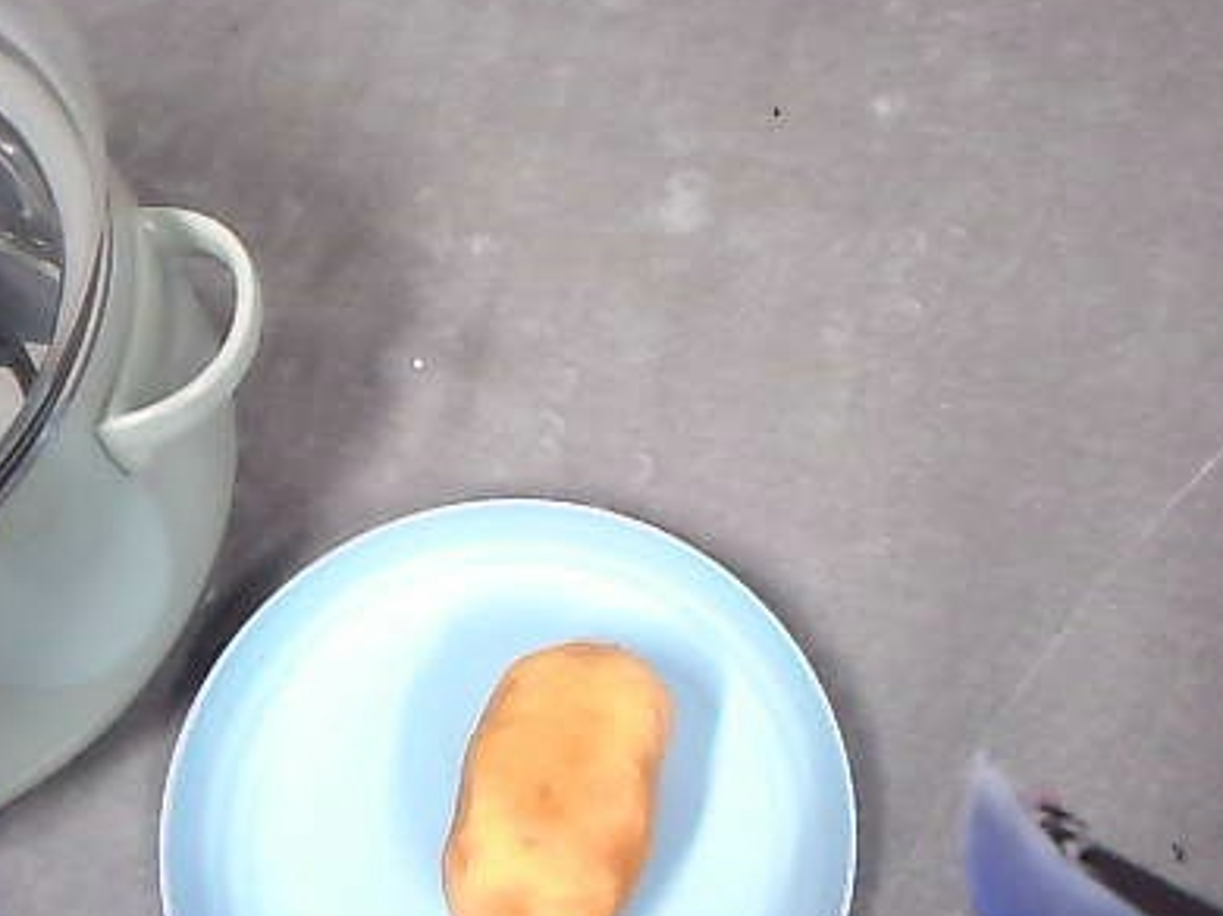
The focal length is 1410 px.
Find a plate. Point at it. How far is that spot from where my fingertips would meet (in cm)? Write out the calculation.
Where the fingertips would meet: pixel (488, 826), depth ≈ 13.4 cm
Plate: pixel (312, 845), depth ≈ 42.7 cm
Ahead = object depth - fingertip depth = 42.7 - 13.4 = 29.3 cm
Right of the fingertips ≈ -5.3 cm
Down from the fingertips ≈ 6.2 cm
Distance = √(ahead² + right² + down²) = √(29.3² + (-5.3)² + 6.2²) = 30.4 cm
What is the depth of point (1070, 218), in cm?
49.9
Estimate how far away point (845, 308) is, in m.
0.494
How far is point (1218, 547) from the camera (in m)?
0.441
